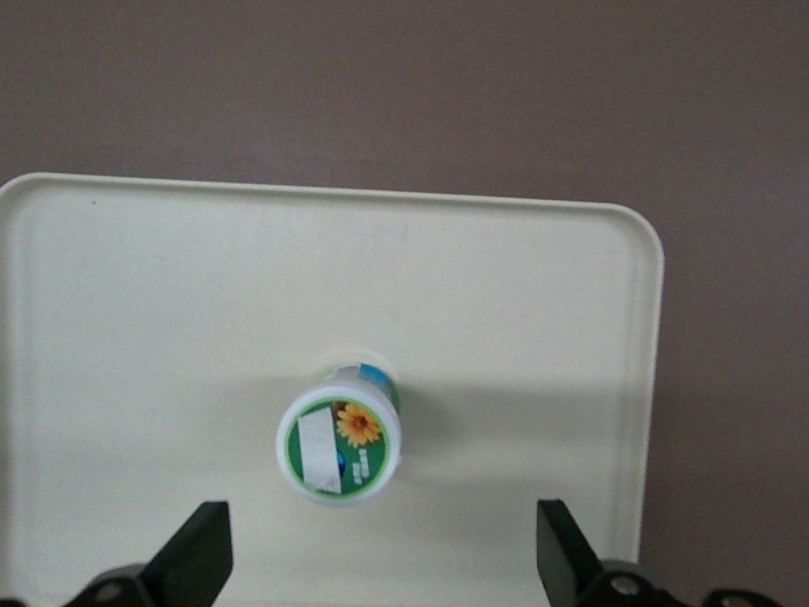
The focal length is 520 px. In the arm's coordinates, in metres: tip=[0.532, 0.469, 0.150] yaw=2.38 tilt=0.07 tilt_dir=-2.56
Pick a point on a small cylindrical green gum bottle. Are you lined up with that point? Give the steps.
Small cylindrical green gum bottle: pixel (340, 438)
Going straight down, the gripper lands at: (394, 439)
Offset right in the image ~ -0.023 m
Offset up in the image ~ 0.001 m
Image right, in the arm's axes = (cos(yaw), sin(yaw)) = (cos(2.38), sin(2.38)) = (-0.724, 0.690)
Image up, in the arm's axes = (-sin(yaw), cos(yaw)) = (-0.690, -0.724)
Move = offset right * image right + offset up * image up = -0.023 * (-0.724, 0.690) + 0.001 * (-0.690, -0.724) = (0.016, -0.017) m
Goal = tip + move = (0.532, 0.469) + (0.016, -0.017) = (0.548, 0.452) m
Distance to move = sqrt(0.016**2 + (-0.017)**2) = 0.023 m
Lined up (within 0.02 m)? 0.023 >= 0.02, so no
